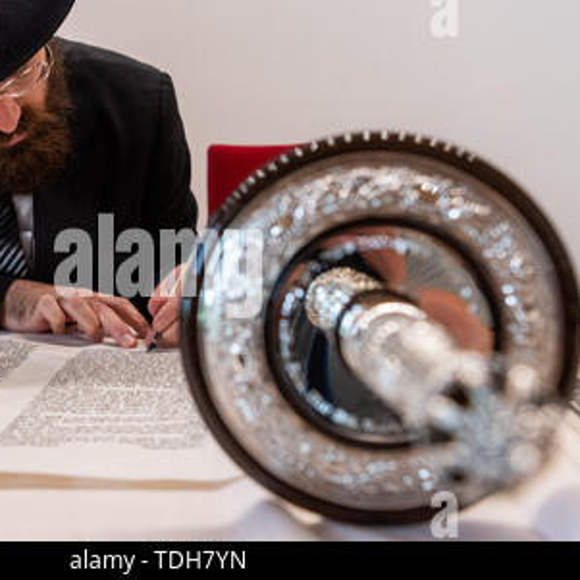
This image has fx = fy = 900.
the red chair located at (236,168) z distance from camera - 131 centimetres
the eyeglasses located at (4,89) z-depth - 86 centimetres
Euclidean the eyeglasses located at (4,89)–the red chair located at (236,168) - 52 centimetres
